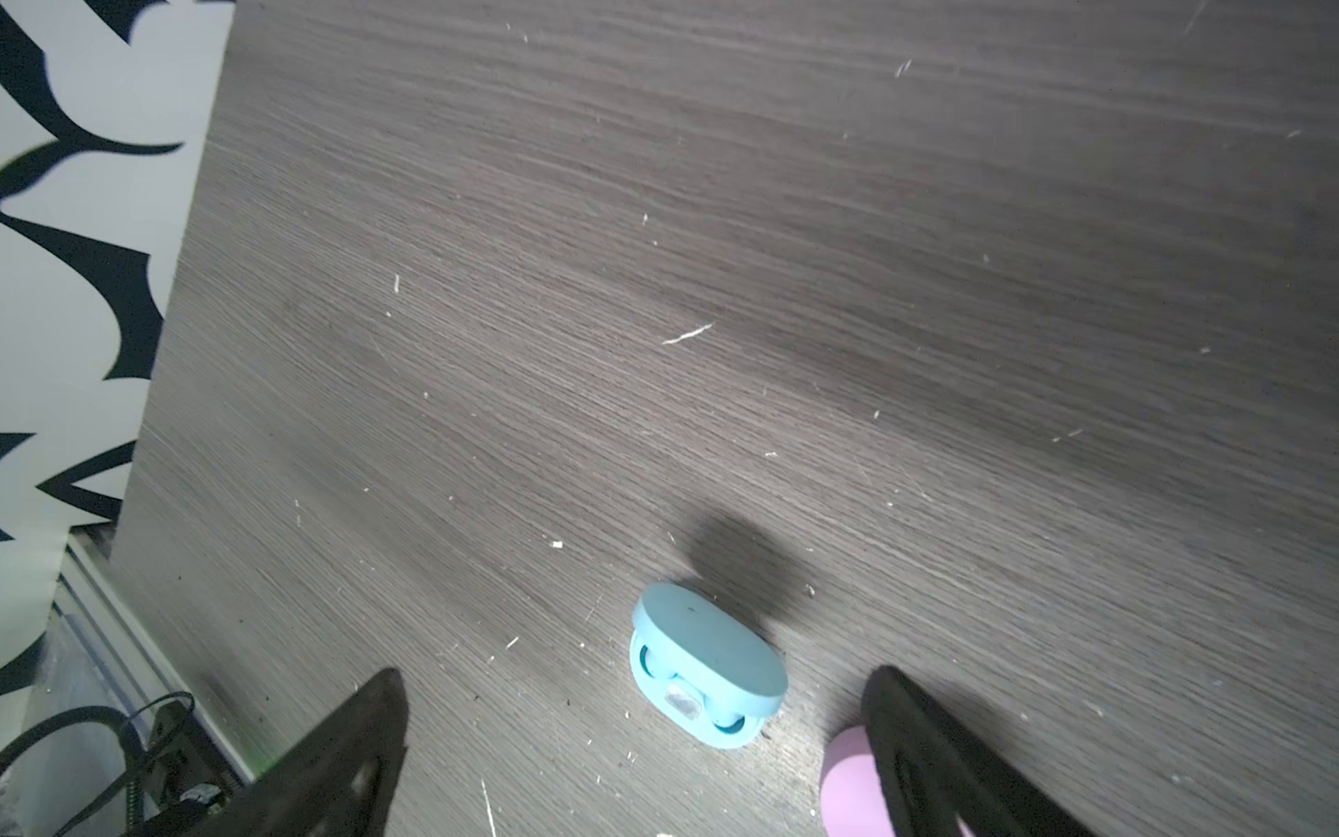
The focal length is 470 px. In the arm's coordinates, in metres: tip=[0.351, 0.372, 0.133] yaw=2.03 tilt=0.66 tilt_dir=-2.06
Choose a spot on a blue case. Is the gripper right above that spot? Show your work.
Blue case: pixel (707, 671)
Going straight down, the gripper lands at: (759, 566)
Error right in the picture ≈ -0.008 m
Error up in the picture ≈ -0.022 m
Picture right, in the arm's axes = (cos(yaw), sin(yaw)) = (cos(2.03), sin(2.03)) = (-0.443, 0.896)
Picture up, in the arm's axes = (-sin(yaw), cos(yaw)) = (-0.896, -0.443)
Move = error right · picture right + error up · picture up = -0.008 · (-0.443, 0.896) + (-0.022) · (-0.896, -0.443) = (0.023, 0.003) m
Goal = tip + move = (0.351, 0.372) + (0.023, 0.003) = (0.374, 0.375) m
Length of the move = √(0.023² + 0.003²) = 0.023 m
Lined up (within 0.02 m)? 0.023 ≥ 0.02, so no
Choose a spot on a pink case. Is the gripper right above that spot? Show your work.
Pink case: pixel (850, 786)
Going straight down, the gripper lands at: (759, 566)
Error right in the picture ≈ 0.035 m
Error up in the picture ≈ -0.063 m
Picture right, in the arm's axes = (cos(yaw), sin(yaw)) = (cos(2.03), sin(2.03)) = (-0.443, 0.896)
Picture up, in the arm's axes = (-sin(yaw), cos(yaw)) = (-0.896, -0.443)
Move = error right · picture right + error up · picture up = 0.035 · (-0.443, 0.896) + (-0.063) · (-0.896, -0.443) = (0.041, 0.059) m
Goal = tip + move = (0.351, 0.372) + (0.041, 0.059) = (0.392, 0.431) m
Length of the move = √(0.041² + 0.059²) = 0.072 m
Lined up (within 0.02 m)? 0.072 ≥ 0.02, so no
